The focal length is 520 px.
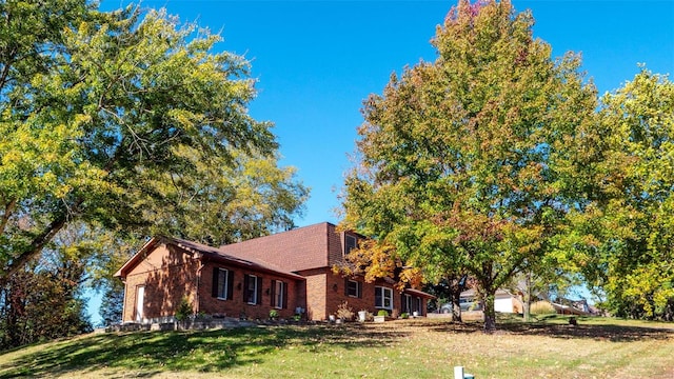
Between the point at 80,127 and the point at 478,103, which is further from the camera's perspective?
the point at 478,103

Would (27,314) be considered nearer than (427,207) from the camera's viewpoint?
No

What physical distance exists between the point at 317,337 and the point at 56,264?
22078mm

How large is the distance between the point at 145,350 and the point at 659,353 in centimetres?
1717

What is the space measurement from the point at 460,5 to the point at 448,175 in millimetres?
9811

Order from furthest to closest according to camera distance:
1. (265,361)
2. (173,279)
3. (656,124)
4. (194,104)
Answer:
(173,279), (656,124), (194,104), (265,361)

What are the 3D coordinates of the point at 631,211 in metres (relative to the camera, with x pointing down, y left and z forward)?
(0.84, -11.41, 20.03)

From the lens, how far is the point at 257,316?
94.8 feet

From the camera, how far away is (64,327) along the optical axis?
33.4 m

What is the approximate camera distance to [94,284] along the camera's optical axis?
120 feet

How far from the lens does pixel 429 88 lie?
22.9 m

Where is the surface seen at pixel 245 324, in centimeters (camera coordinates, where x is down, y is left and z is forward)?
(631, 425, 2409)

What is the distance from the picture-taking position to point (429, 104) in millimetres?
22797

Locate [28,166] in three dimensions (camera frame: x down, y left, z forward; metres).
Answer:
(-0.60, 8.22, 13.79)

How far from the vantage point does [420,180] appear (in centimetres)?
2253

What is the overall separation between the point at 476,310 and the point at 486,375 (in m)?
42.3

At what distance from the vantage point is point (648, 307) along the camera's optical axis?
20328 millimetres

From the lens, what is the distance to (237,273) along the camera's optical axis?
28125mm

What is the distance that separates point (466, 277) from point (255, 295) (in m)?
13.8

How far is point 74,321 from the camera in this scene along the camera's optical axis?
1337 inches

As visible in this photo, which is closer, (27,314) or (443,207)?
(443,207)

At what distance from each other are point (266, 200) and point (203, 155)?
28430mm

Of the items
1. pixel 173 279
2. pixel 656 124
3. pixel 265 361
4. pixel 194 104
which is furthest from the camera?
pixel 173 279
